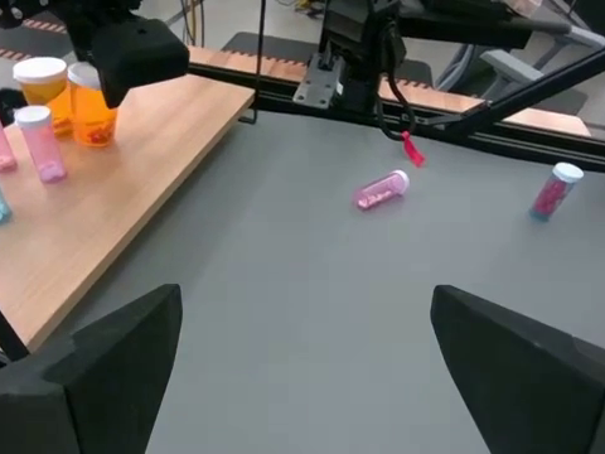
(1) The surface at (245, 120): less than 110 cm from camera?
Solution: Yes
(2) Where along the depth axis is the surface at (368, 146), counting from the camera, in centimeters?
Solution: 53.3 cm or so.
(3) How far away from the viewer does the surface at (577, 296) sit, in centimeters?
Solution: Estimated at 39.2 cm.
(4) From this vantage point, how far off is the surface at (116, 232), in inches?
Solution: Looks like 12.2 in.
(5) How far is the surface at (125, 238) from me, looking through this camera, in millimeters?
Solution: About 311 mm.
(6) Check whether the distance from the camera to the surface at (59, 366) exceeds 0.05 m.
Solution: Yes
